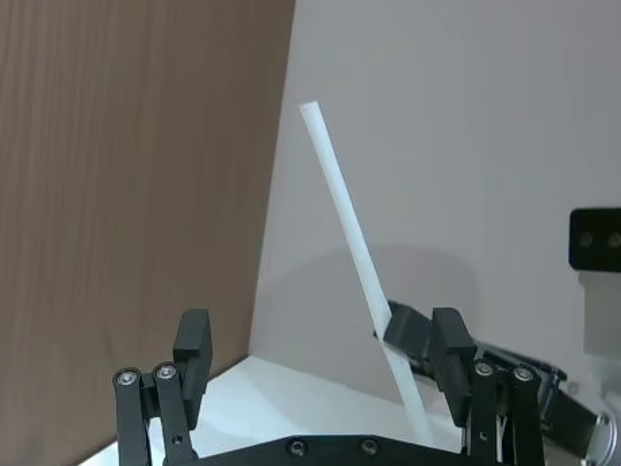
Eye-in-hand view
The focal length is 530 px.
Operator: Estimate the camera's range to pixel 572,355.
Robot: 69.5 centimeters.
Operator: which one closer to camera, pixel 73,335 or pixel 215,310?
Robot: Pixel 73,335.
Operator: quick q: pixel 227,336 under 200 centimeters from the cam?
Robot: Yes.
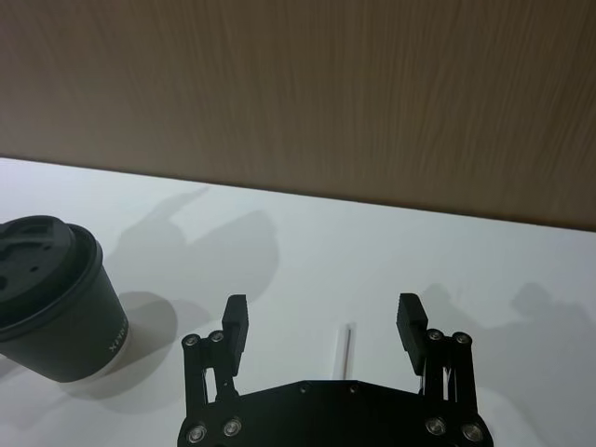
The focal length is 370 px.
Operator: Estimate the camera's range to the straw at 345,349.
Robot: 27.6 centimeters.
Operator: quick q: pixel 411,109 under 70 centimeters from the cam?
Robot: Yes.
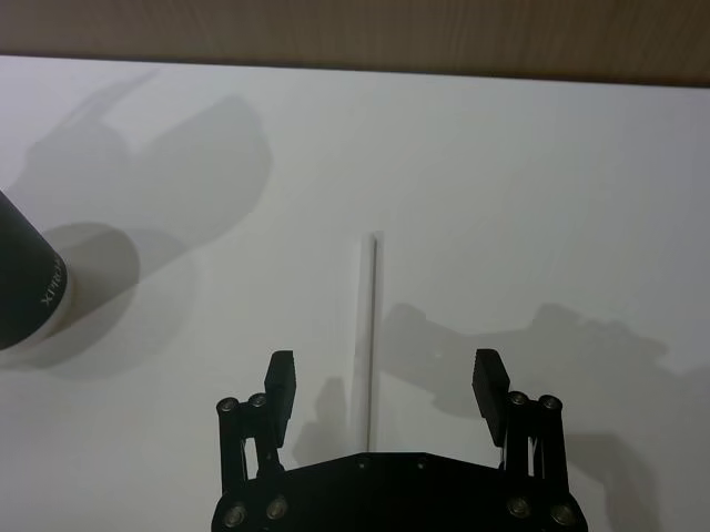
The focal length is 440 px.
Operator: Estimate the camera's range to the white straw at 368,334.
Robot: 22.9 centimeters.
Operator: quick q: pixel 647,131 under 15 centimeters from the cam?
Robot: No.
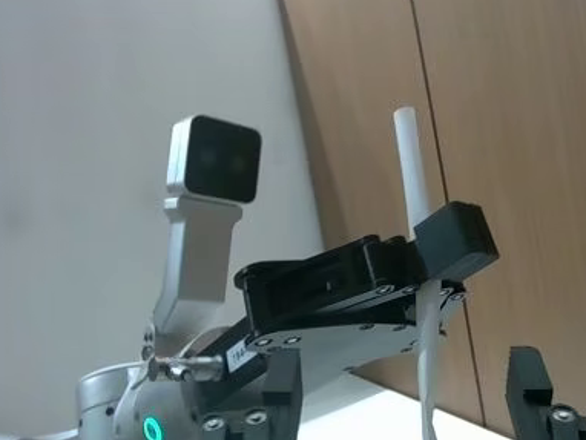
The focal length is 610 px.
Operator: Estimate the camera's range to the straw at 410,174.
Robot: 20.1 centimeters.
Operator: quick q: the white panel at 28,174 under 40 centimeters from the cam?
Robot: No.
